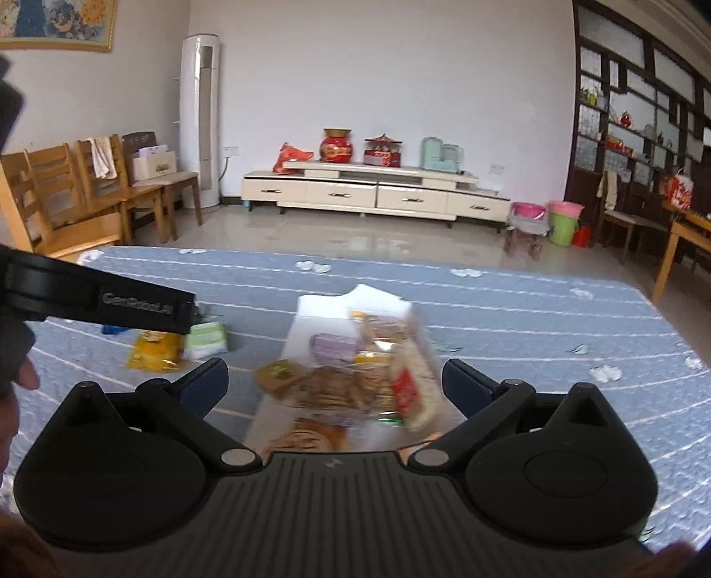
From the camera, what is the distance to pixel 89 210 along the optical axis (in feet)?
4.232

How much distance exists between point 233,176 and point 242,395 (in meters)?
2.720

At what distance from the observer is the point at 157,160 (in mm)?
1828

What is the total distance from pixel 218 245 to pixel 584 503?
6.862 feet

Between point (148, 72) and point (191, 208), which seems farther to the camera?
point (191, 208)

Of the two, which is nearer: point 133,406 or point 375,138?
point 133,406

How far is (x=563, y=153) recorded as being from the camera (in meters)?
2.279

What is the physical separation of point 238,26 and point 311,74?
82.7 centimetres

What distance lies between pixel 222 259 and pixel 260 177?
209.8 cm

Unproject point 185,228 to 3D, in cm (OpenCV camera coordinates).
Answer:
(-113.6, -43.0, 214.5)

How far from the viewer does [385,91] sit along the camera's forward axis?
7.404 feet

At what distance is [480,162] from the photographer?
96.06 inches

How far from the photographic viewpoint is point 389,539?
3.8 cm

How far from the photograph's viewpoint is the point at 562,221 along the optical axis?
2.304 m

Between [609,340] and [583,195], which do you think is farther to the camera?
[583,195]

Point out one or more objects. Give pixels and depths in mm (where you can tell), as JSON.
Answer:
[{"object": "purple pack", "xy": [333, 345]}, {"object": "wooden table", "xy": [684, 236]}, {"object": "pale green pack", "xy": [207, 340], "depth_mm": 340}, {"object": "white box", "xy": [320, 311], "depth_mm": 416}, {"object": "red-labelled pack", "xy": [407, 391]}, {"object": "yellow bag", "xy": [153, 351], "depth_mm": 304}]

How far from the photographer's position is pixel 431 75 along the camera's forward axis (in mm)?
2154

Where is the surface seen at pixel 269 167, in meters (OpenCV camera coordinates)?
(-0.627, -1.013, 2.610)
